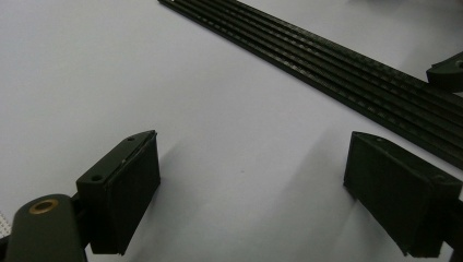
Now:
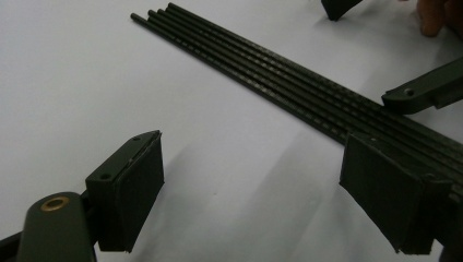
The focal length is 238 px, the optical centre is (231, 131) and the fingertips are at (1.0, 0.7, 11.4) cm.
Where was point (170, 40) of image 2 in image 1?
[197, 20]
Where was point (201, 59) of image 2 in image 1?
[228, 38]
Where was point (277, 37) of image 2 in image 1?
[307, 15]
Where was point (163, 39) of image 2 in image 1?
[189, 20]
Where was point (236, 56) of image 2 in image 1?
[264, 34]
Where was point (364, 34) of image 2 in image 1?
[403, 9]
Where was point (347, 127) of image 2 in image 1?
[386, 105]
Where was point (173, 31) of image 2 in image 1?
[199, 10]
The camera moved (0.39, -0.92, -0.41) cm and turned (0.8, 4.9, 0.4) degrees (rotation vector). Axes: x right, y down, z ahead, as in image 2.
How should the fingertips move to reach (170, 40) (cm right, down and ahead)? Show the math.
In image 1: (197, 20)
Lens distortion: small
Corrected for the turn = (197, 20) rotated by (-0.8, -4.9, -0.4) degrees = (175, 23)
Shift in y = 23 - 40 = -17 px
Pixels from centre = 23 - 131 = -108 px
Depth = (focal length × move down - pixels from centre × move ahead) / shift = (238 × (-0.92) - (-108) × (-0.41)) / (-17) = (-218.96 - 44.28) / (-17) = -263.24 / (-17) = 15.5 cm
Right of the camera = (x - centre x) × depth / focal length = (170 - 231) × 15.5 / 238 = -4.0 cm
Down from the camera = (y - centre y) × depth / focal length = (40 - 131) × 15.5 / 238 = -5.9 cm
Offset = (right, down, depth) - fingertips = (-4.0, -5.9, 15.5) - (1.0, 0.7, 11.4) = (-5.0, -6.6, 4.1) cm
Would the fingertips close on that exact spot? no
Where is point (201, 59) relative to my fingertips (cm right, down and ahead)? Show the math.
In image 1: (228, 38)
Lens distortion: small
Corrected for the turn = (228, 38) rotated by (-0.8, -4.9, -0.4) degrees = (207, 41)
Shift in y = 41 - 59 = -18 px
Pixels from centre = 41 - 131 = -90 px
Depth = (focal length × move down - pixels from centre × move ahead) / shift = (238 × (-0.92) - (-90) × (-0.41)) / (-18) = (-218.96 - 36.9) / (-18) = -255.86 / (-18) = 14.2 cm
Right of the camera = (x - centre x) × depth / focal length = (201 - 231) × 14.2 / 238 = -1.8 cm
Down from the camera = (y - centre y) × depth / focal length = (59 - 131) × 14.2 / 238 = -4.3 cm
Offset = (right, down, depth) - fingertips = (-1.8, -4.3, 14.2) - (1.0, 0.7, 11.4) = (-2.8, -5.0, 2.8) cm
Would the fingertips close on that exact spot? no
